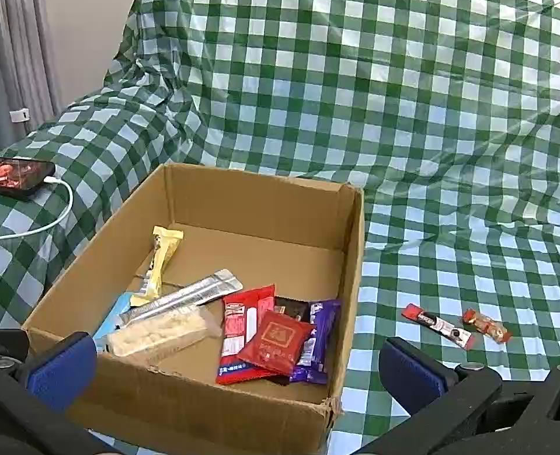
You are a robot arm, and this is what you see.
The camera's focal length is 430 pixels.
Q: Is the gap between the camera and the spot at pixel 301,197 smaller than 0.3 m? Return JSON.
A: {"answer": false}
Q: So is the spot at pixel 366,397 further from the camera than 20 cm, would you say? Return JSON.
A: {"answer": true}
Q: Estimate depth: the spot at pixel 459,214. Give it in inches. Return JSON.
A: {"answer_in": 28.9}
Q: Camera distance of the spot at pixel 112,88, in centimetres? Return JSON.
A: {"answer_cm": 79.3}
